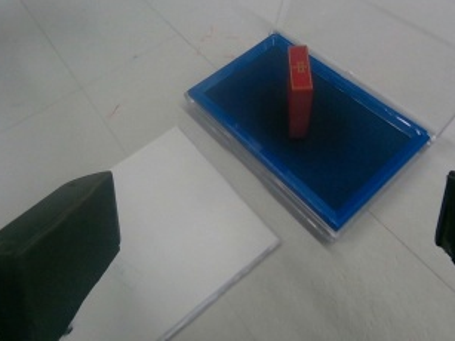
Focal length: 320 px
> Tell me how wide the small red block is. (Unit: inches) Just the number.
0.5
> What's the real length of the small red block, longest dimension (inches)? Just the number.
2.0
